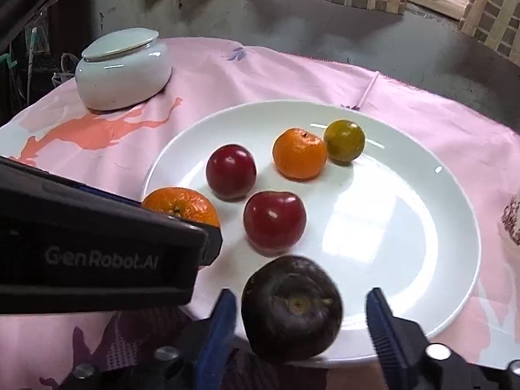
<question>Judging by the image, how wide do you think the dark purple round fruit at pixel <292, 302> is?
(a) 2.9 cm (b) 2.0 cm (c) 1.4 cm (d) 4.2 cm</question>
<answer>(d) 4.2 cm</answer>
<question>How far apart are the dark purple round fruit at pixel <292, 302> and the white oval plate at pixel <391, 221> in real space, point to point?
(a) 7.5 cm (b) 3.9 cm (c) 27.9 cm (d) 14.5 cm</question>
<answer>(d) 14.5 cm</answer>
